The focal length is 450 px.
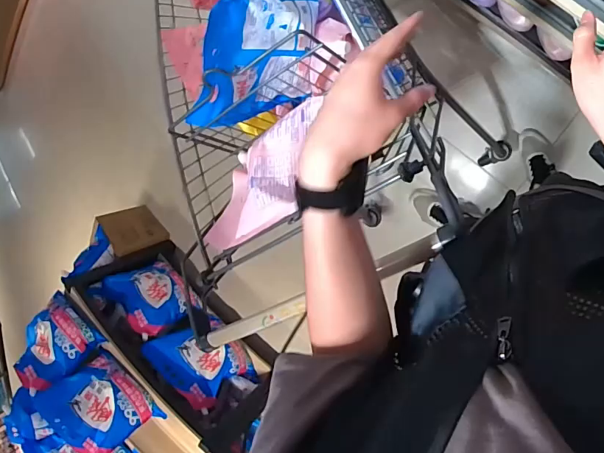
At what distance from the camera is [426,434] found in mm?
246

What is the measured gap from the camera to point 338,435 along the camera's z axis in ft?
1.009

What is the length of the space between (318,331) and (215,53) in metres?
0.468

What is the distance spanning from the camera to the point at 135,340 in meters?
1.713

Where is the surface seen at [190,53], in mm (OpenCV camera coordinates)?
(-270, -351, 935)

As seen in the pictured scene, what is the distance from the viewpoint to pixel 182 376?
170.3cm

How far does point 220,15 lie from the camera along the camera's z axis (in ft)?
2.154

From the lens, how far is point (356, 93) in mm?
380

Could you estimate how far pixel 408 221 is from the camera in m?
1.478

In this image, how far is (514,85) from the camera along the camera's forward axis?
4.177ft

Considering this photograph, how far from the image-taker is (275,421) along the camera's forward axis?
0.357 metres

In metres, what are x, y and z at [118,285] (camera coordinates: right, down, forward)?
(-0.806, 0.275, 1.823)

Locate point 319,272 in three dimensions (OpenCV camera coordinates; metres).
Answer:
(0.014, 0.042, 0.425)
